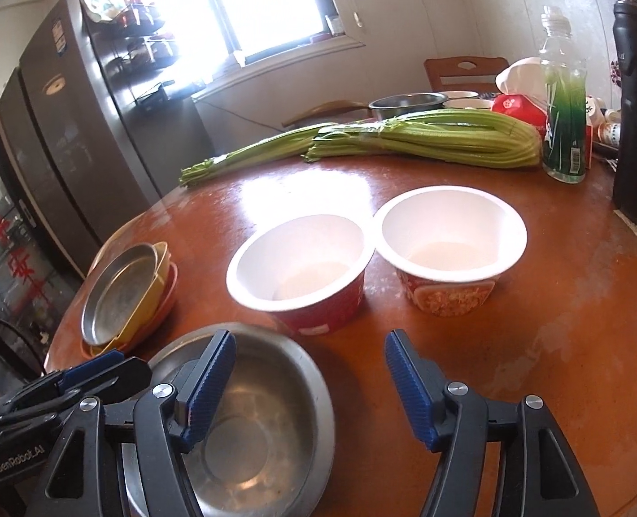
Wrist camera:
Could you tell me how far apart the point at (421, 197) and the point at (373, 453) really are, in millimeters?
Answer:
I'd say 183 millimeters.
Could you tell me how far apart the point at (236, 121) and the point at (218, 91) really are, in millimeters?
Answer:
I'd say 200 millimeters.
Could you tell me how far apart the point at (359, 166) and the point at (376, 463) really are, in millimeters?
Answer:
I'd say 392 millimeters.
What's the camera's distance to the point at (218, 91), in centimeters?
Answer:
Maybe 118.0 centimeters.
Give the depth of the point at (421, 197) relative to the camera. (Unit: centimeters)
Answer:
Looks like 20.6 centimeters.
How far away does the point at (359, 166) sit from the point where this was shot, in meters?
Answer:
About 0.413 meters.
